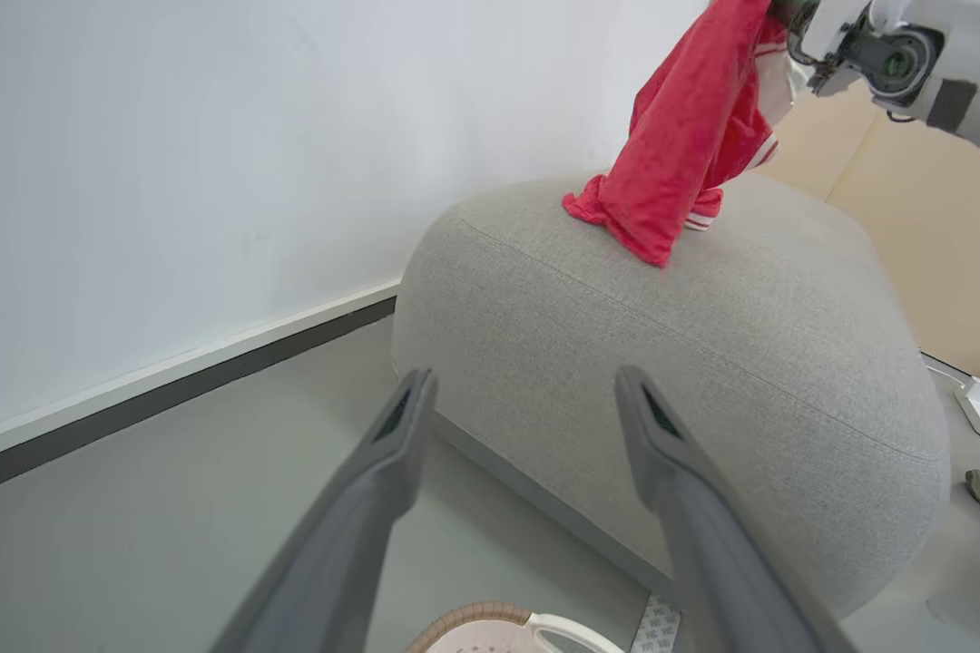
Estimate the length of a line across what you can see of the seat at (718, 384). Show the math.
True size ≈ 55.1 cm
Edges: (392, 337), (944, 417)
Apparent size = √((944 − 392)² + (417 − 337)²) = 558 px
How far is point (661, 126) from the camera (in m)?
0.386
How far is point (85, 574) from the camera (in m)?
0.393
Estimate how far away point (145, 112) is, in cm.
38.7
